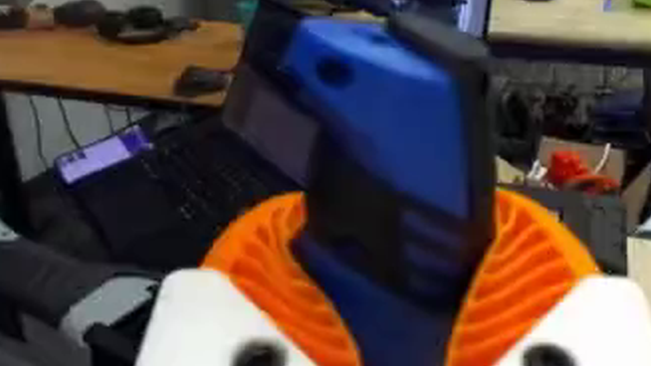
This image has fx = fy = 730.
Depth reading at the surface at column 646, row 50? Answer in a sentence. Its depth is about 202.1cm.
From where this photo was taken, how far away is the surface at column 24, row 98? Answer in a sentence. It's about 273.5cm away.
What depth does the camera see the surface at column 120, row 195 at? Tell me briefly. Looks like 103.2cm.
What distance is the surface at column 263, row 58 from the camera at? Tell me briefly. 108.9cm from the camera.
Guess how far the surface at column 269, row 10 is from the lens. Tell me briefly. 110.5cm from the camera.
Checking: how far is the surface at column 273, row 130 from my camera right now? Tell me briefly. 103.5cm, roughly.
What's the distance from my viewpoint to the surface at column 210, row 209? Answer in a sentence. The surface at column 210, row 209 sits about 97.0cm away.
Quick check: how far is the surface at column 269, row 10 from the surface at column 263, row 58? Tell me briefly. Around 7.8cm, point to point.
